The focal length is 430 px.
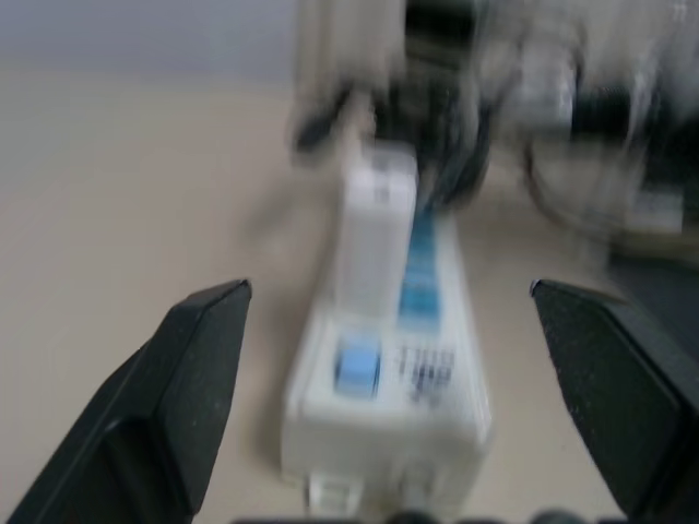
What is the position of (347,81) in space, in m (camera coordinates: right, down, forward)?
(-0.001, -0.099, 0.232)

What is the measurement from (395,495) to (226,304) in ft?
0.28

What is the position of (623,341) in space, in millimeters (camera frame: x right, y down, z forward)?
(45, 13, 70)

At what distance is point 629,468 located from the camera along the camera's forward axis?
68 mm

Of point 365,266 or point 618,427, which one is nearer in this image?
point 618,427

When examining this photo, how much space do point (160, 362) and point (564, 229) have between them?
29.3 centimetres

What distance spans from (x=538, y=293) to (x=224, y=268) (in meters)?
0.15

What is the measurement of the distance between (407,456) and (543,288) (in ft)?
0.20

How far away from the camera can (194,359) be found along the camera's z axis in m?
0.07

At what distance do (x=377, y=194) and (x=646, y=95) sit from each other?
9.77 inches

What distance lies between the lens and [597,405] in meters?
0.08

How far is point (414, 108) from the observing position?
0.23 meters

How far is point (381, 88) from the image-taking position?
23.3 centimetres

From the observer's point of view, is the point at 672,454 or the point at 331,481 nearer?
the point at 672,454

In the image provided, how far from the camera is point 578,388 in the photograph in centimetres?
8.1

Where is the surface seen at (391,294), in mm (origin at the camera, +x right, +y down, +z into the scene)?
(13, 10, 137)

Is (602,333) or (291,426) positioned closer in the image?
(602,333)

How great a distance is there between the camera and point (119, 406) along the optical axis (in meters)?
0.06

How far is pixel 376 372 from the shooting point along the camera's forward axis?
0.411 ft

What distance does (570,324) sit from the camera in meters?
0.09

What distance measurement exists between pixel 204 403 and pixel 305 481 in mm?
71
